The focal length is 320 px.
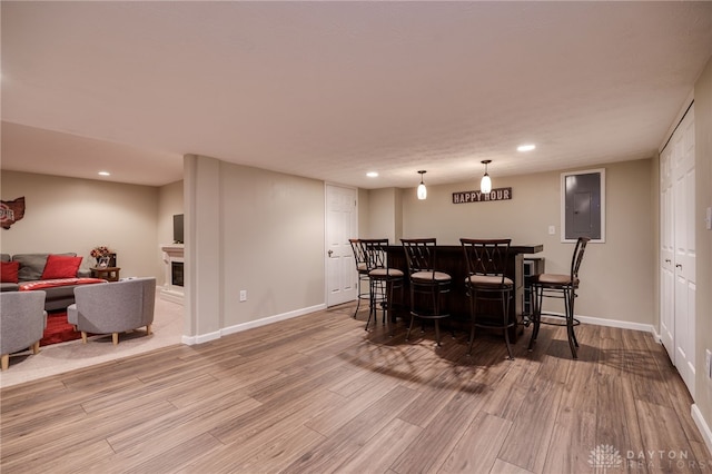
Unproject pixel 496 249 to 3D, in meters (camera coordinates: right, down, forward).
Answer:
(1.41, 0.13, 3.16)

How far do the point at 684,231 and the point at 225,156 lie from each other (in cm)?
435

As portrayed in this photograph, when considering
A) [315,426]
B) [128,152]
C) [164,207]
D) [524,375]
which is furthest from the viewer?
[164,207]

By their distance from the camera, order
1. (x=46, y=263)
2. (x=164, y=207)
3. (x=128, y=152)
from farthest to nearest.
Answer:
(x=164, y=207), (x=46, y=263), (x=128, y=152)

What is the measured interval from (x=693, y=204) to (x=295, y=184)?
14.1 ft

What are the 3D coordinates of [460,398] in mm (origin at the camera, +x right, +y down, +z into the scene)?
(764, 1189, 2318)

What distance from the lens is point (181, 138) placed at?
304 centimetres

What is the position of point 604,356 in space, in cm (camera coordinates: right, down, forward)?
(245, 118, 311)

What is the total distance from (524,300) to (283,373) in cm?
320

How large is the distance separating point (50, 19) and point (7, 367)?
3.24 m

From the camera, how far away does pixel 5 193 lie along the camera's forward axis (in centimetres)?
524

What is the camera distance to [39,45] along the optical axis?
5.15 feet

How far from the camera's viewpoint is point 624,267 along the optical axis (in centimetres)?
407

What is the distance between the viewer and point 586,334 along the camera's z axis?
3846mm

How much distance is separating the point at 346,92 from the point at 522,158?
2.74 meters

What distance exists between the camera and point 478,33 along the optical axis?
1498 mm

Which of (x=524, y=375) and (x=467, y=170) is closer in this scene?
(x=524, y=375)

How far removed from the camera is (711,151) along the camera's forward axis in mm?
1733

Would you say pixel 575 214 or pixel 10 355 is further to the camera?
pixel 575 214

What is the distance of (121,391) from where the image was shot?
250 cm

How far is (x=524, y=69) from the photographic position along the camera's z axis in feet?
5.99

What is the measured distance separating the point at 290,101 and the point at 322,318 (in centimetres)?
328

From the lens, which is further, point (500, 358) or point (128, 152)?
point (128, 152)
